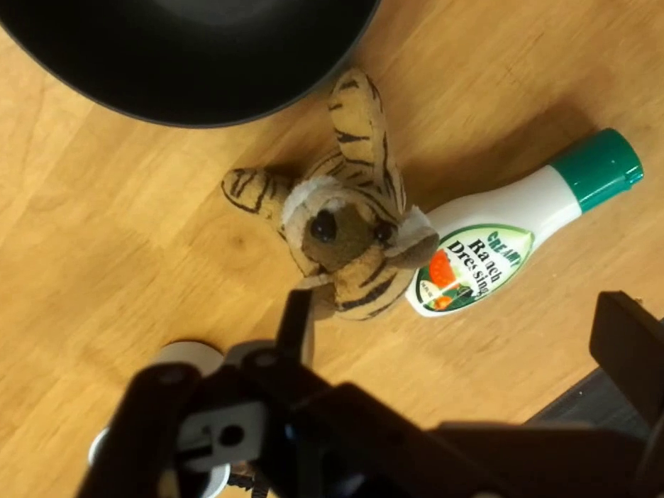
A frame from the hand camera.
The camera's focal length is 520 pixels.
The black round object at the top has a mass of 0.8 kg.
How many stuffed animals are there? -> One stuffed animal.
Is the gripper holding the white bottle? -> No, the bottle is lying on the table, clear of the gripper.
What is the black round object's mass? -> 0.8 kg
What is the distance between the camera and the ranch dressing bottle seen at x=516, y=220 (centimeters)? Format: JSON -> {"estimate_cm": 28.1}
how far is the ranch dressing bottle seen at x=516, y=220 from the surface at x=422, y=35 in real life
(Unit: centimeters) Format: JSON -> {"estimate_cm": 11.2}
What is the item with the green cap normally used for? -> It is used for pouring ranch dressing onto salads and other food.
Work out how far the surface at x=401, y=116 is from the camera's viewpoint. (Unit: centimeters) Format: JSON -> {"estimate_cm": 29.4}
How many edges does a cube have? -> 12 edges
